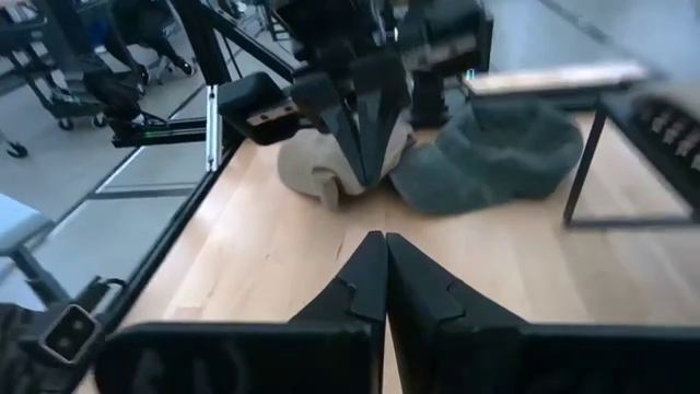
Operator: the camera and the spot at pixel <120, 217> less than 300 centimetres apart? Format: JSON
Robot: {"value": true}
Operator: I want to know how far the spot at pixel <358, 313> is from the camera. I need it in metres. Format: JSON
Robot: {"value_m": 0.060}
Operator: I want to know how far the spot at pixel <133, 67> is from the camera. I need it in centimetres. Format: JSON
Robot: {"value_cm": 331.4}
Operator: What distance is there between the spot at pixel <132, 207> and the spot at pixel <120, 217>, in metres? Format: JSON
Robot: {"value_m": 0.084}
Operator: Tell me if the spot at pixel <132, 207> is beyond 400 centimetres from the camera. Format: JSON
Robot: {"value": false}
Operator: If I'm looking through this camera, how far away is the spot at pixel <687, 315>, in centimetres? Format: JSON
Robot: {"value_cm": 29.4}
